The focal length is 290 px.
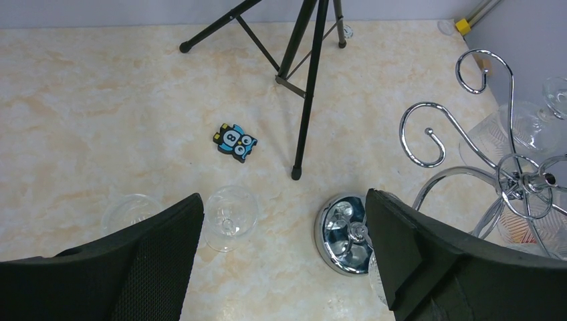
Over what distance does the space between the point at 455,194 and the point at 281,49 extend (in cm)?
49.0

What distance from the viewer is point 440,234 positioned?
88mm

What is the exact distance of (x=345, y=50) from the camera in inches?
26.82

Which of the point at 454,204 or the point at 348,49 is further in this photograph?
the point at 348,49

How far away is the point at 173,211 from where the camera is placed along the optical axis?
4.42 inches

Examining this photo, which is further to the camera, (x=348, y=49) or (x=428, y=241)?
(x=348, y=49)

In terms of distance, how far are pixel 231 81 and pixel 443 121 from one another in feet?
1.63

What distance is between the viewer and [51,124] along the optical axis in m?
0.47

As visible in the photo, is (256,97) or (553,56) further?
(553,56)

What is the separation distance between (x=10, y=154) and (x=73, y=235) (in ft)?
0.53

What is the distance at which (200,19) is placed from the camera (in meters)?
0.60

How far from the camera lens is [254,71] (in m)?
0.60

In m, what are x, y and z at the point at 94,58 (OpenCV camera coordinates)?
(-0.354, -0.187, 0.523)

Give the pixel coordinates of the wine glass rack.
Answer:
[337, 234]

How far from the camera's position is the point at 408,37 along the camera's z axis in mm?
751

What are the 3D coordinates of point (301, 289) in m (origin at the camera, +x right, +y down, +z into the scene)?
(0.022, 0.212, 0.473)

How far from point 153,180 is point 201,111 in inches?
5.99

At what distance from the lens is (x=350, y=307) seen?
48.2 centimetres
